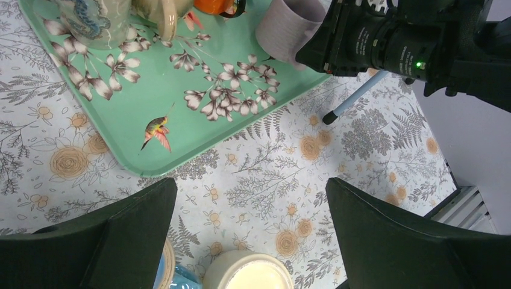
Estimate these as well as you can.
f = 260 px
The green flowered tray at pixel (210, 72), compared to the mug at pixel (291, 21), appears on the left side in the image.
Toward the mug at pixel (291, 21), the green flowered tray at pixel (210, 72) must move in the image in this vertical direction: up.
